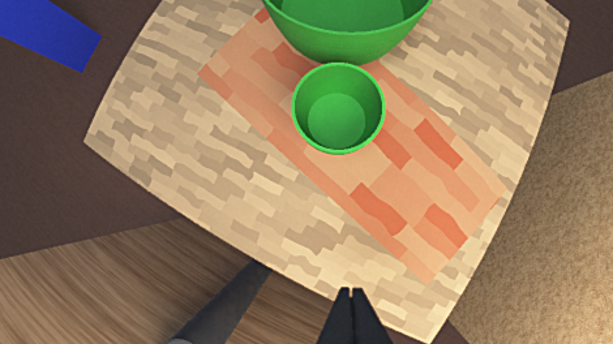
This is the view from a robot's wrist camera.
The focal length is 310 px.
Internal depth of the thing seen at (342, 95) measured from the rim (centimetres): 8.9
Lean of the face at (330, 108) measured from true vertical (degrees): 90
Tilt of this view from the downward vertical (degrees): 5
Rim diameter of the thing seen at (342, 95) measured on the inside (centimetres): 11.1
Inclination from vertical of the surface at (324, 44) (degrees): 4
